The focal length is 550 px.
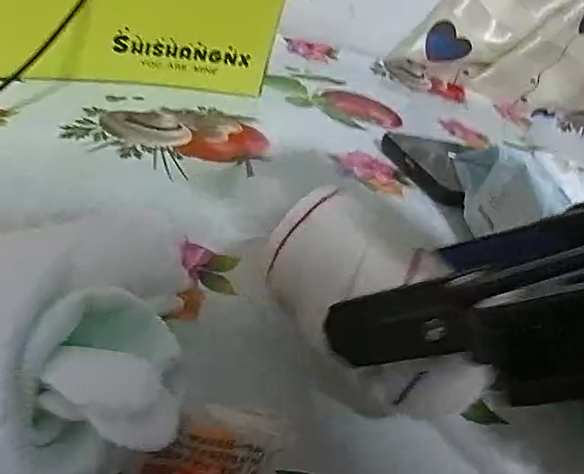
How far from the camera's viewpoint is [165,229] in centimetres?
19.5

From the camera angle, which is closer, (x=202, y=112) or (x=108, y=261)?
(x=108, y=261)

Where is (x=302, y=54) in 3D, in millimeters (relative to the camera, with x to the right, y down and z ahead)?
(12, -182, 528)

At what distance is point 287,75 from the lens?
0.460 metres

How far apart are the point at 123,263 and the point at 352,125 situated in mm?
262

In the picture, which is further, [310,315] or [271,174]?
[271,174]

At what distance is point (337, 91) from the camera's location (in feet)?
1.511

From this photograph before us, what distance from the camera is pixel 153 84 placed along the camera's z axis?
37.1cm

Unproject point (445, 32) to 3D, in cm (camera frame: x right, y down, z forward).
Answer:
(15.9, -22.0, 53.8)

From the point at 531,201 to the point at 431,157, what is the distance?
0.121 metres

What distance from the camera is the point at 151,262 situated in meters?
0.183

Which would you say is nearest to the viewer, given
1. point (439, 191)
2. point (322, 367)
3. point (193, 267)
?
point (322, 367)

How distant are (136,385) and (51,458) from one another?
2.5cm

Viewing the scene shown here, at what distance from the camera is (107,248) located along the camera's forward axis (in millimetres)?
178

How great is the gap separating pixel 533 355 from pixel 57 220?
0.199 meters

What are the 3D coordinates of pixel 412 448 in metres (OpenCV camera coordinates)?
(0.043, 0.071, 0.176)

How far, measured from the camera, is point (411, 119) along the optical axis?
0.458 meters

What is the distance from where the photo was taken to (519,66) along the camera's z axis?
56.0 centimetres

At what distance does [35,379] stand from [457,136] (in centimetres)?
42.8

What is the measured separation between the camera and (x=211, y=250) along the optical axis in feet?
0.765

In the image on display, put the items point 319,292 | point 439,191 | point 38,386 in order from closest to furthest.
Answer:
point 38,386
point 319,292
point 439,191

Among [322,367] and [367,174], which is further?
[367,174]

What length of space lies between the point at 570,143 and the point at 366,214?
0.517 metres
